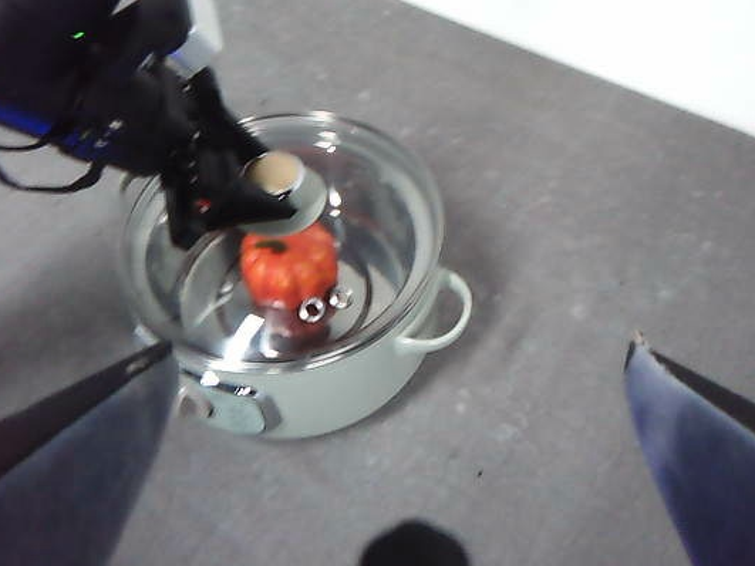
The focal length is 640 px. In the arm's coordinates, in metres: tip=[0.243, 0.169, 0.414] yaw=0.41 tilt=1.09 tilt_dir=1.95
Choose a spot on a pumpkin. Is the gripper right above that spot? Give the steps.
Pumpkin: pixel (289, 266)
Spot straight below the gripper: below the image
Gap right in the image ≈ -0.068 m
Gap up in the image ≈ 0.244 m
Image right, in the arm's axes = (cos(yaw), sin(yaw)) = (cos(0.41), sin(0.41)) = (0.917, 0.399)
Image up, in the arm's axes = (-sin(yaw), cos(yaw)) = (-0.399, 0.917)
Move = gap right × image right + gap up × image up = -0.068 × (0.917, 0.399) + 0.244 × (-0.399, 0.917) = (-0.160, 0.197) m
Goal = tip + move = (0.243, 0.169) + (-0.160, 0.197) = (0.083, 0.366) m
Length of the move = √((-0.160)² + 0.197²) = 0.254 m
Lined up (within 0.02 m)? 0.254 ≥ 0.02, so no
